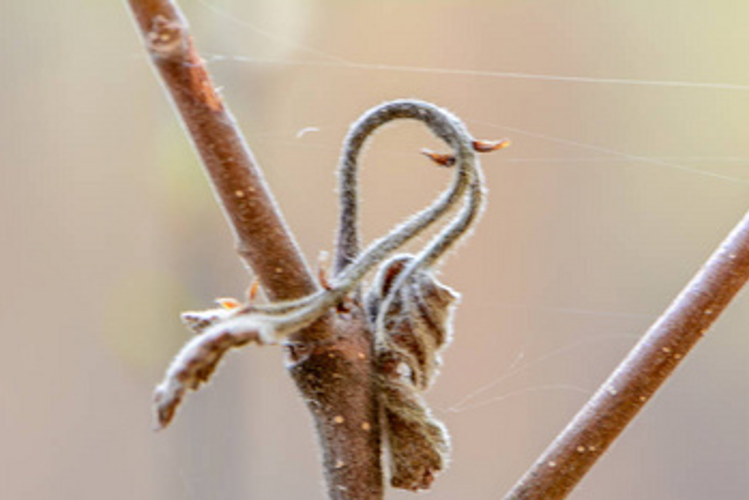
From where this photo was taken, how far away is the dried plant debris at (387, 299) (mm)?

137

